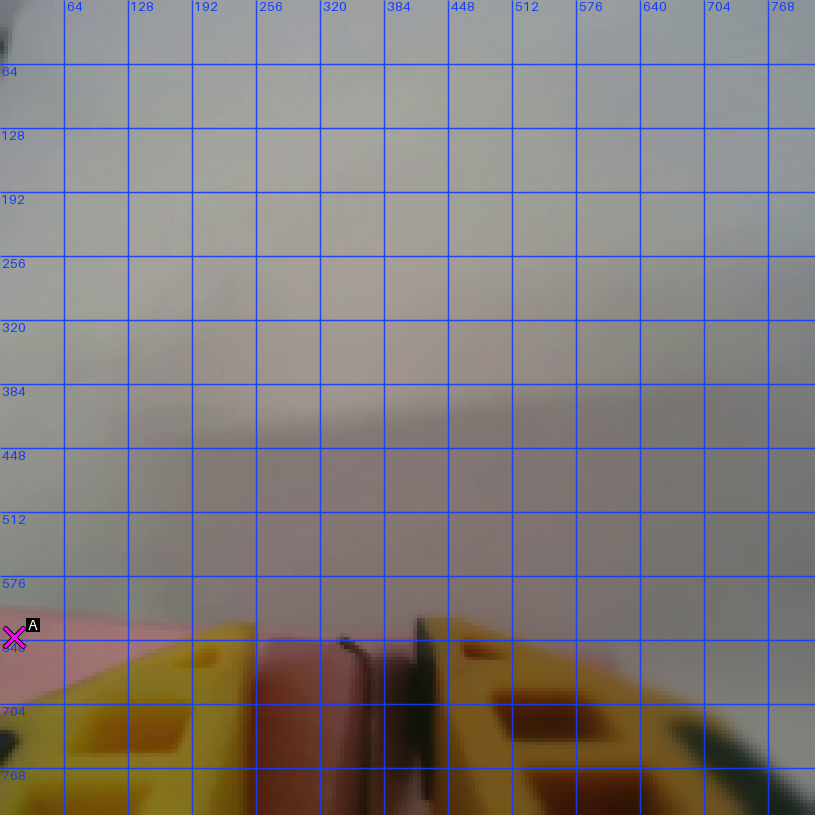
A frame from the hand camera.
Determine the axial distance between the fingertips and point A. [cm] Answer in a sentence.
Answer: For the fingertips to be even with point A, the arm must advance 2.9 cm.
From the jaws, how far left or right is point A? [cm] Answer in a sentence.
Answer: Seen from the wrist camera, point A is offset from the fingertips by 6.6 cm to the left.
